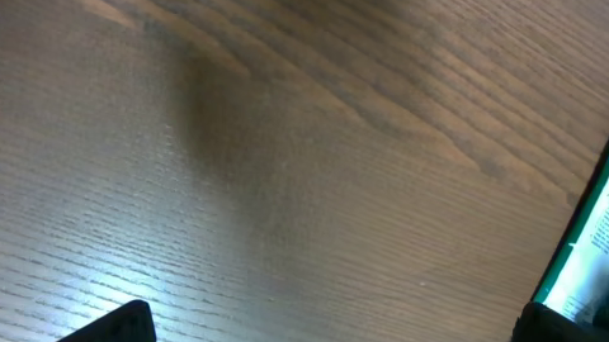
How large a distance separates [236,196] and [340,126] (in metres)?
0.074

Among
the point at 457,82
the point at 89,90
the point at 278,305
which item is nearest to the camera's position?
the point at 89,90

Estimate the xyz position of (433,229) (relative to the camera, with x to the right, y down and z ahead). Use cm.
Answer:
(8.5, 3.9, 26.4)

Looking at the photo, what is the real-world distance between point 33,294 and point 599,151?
37.6 centimetres

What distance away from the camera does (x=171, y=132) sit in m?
0.226

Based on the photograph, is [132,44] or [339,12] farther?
[339,12]

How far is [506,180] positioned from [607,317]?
0.132 metres

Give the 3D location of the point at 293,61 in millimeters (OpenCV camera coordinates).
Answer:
(-6, -63, 239)

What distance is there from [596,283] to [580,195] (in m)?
0.066

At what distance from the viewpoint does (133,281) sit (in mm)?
224

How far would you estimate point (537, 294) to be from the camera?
28.6cm

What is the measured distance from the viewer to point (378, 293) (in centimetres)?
25.7

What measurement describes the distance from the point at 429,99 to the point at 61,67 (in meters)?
0.206

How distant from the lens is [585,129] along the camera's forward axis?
291mm

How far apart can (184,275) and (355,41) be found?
0.549 ft

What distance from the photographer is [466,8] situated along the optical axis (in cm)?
26.4

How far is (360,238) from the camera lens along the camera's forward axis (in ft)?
0.830

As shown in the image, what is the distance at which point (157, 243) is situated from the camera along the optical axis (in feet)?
0.742

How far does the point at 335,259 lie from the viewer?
0.250 meters

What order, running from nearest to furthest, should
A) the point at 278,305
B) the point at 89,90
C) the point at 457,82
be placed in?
the point at 89,90 → the point at 278,305 → the point at 457,82

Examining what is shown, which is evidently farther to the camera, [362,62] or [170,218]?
[362,62]

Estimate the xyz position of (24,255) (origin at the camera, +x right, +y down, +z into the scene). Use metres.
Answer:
(-0.139, 0.042, 0.212)

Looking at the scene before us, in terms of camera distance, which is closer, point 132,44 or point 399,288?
point 132,44
